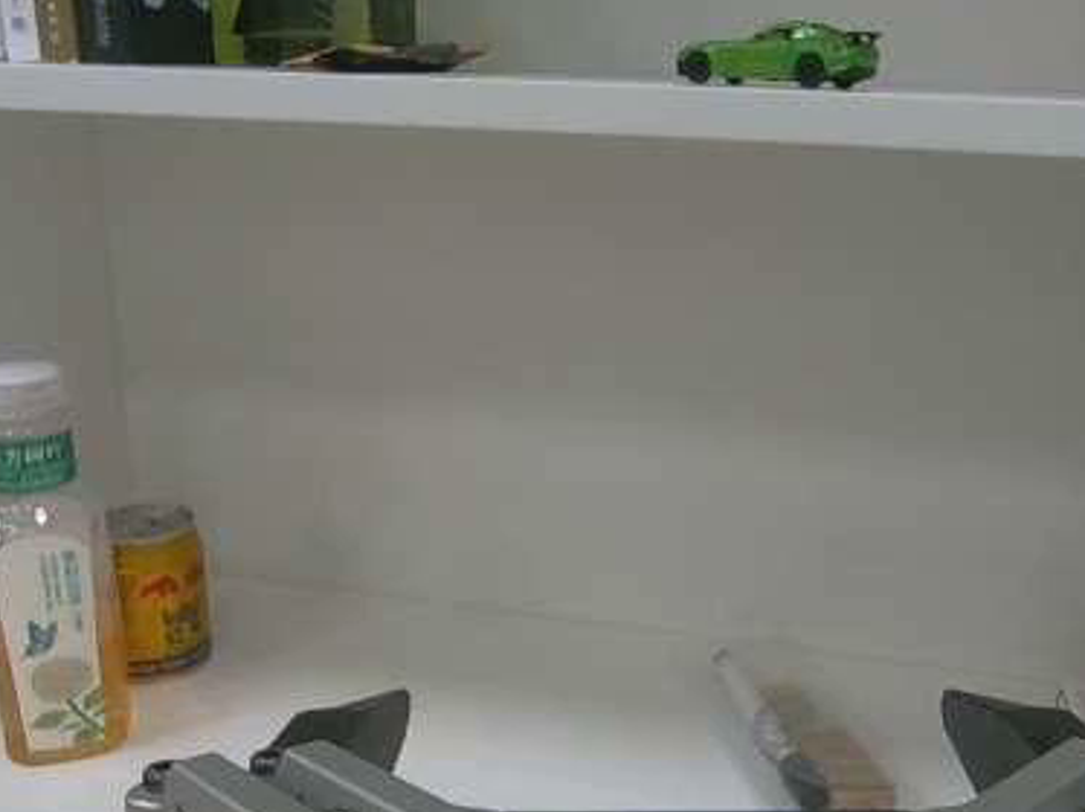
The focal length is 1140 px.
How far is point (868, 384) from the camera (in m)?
0.67
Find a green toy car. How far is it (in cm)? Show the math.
Pixel: (778, 53)
Edges: (677, 55), (880, 55)
Span in pixels = 880 - 677 = 203 px
Physical span ≈ 8.2 cm
Distance = focal length * physical span / span in pixels = 1140 * 8.2 / 203 = 46.0 cm
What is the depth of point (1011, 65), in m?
0.60
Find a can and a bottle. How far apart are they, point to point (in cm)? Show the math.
Can: at (158, 587), depth ≈ 64.6 cm
Bottle: at (47, 564), depth ≈ 55.3 cm
Offset in the image plane ≈ 2.8 cm
Depth offset = 64.6 - 55.3 = 9.3 cm
Straight-line distance = sqrt(offset in the image plane^2 + depth offset^2) = sqrt(2.8^2 + 9.3^2) = 9.7 cm
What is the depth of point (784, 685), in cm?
66.6
